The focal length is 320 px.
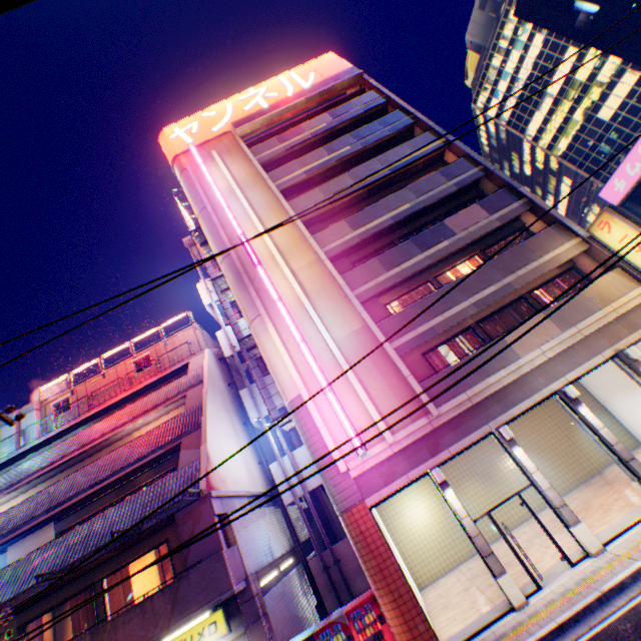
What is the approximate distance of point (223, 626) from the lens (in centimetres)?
1029

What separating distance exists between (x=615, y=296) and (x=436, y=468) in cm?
1021

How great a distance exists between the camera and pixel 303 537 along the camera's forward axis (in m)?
19.5

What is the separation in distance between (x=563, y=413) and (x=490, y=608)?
12103mm

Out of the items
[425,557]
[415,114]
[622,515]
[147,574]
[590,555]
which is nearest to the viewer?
[590,555]

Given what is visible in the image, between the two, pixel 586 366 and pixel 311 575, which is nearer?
pixel 586 366

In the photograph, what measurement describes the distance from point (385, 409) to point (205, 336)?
631 inches

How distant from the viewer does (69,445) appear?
18094 millimetres

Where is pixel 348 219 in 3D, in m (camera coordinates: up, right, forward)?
(5.43, 1.49, 17.28)

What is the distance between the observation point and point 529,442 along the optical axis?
17.8 metres

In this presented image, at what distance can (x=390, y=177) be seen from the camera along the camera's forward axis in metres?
19.1

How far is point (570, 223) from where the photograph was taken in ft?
48.5

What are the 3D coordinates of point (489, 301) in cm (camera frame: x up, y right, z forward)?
(80, 726, 1378)

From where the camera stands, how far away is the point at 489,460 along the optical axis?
1769 centimetres

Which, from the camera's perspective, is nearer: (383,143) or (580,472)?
(580,472)

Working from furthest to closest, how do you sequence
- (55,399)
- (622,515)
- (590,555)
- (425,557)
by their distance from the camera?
(55,399) → (425,557) → (622,515) → (590,555)

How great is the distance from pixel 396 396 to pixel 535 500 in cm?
1090

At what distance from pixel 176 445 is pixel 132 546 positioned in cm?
380

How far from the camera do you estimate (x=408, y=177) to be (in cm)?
1992

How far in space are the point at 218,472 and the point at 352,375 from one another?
6.71 metres

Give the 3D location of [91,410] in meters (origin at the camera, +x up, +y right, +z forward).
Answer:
(-6.05, -15.45, 21.64)

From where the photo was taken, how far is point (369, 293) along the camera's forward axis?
14.9 metres

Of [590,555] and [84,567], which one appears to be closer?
[590,555]
